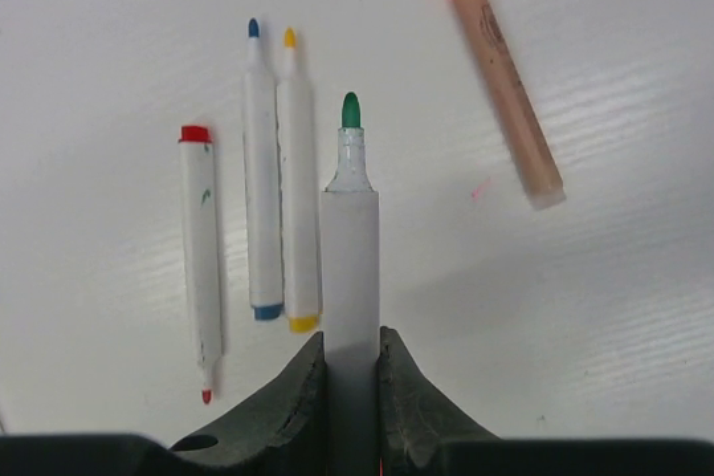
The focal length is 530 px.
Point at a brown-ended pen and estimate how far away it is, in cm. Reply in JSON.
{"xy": [521, 126], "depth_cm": 17.8}
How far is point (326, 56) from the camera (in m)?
0.191
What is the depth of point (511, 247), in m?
0.191
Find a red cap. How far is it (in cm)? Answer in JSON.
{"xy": [191, 133], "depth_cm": 19.7}
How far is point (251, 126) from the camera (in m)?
0.194
